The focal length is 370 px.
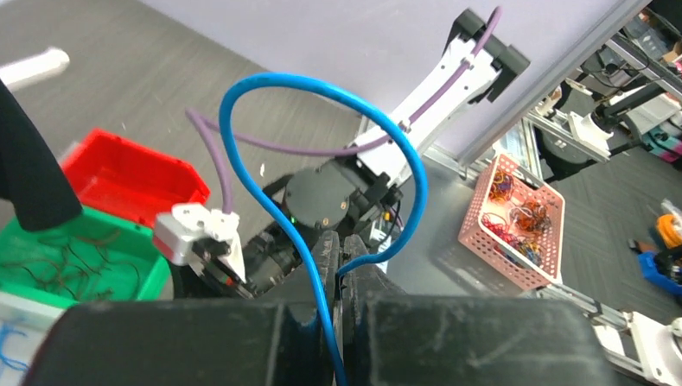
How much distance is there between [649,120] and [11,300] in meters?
4.77

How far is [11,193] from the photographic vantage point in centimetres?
32.3

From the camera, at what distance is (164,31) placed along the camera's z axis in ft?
2.67

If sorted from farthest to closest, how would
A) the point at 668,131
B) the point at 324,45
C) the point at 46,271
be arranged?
the point at 668,131, the point at 324,45, the point at 46,271

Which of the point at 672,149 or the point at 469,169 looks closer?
the point at 469,169

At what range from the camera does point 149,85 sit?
2.339 ft

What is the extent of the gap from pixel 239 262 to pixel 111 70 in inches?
23.12

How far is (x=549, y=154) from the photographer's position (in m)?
1.44

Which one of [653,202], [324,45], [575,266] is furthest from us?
[653,202]

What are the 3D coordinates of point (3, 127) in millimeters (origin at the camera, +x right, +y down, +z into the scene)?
(-260, -51, 287)

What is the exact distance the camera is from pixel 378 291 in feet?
0.27

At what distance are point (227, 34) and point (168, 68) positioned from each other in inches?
7.14

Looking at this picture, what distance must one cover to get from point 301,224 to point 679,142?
5093 millimetres

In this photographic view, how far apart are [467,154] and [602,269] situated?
2073 mm

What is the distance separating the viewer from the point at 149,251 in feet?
1.68

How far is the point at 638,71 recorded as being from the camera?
86.2 centimetres

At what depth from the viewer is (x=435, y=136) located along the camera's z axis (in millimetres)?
446

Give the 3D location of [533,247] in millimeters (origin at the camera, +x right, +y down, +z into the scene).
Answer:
(426, 120, 818)

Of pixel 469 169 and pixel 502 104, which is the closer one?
pixel 502 104

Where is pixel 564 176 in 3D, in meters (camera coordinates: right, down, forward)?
(0.941, -0.069, 1.558)

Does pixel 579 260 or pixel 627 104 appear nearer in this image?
pixel 627 104

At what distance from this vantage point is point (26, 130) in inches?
11.84
